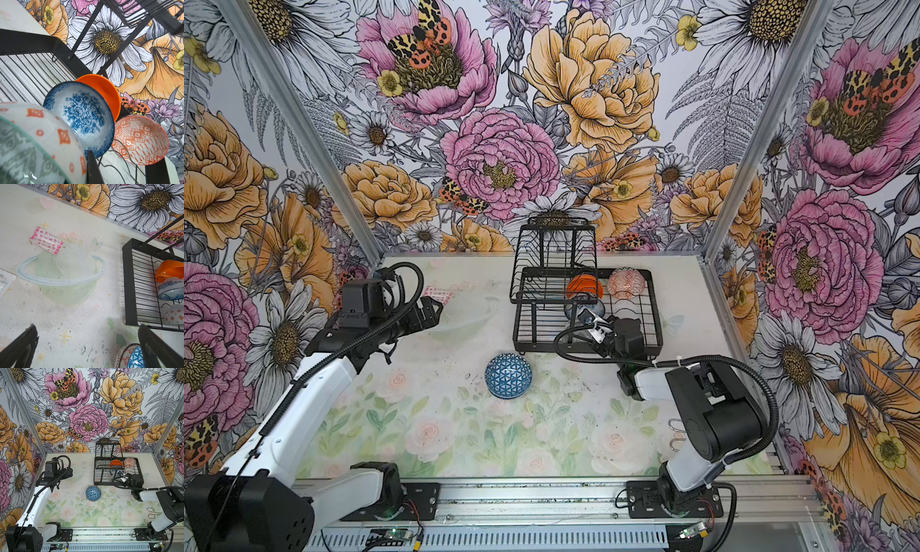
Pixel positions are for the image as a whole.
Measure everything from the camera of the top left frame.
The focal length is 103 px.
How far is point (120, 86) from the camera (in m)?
0.434
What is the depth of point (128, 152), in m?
0.253
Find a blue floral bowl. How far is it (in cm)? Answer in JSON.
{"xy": [82, 117], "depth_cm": 16.2}
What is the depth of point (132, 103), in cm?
43.9
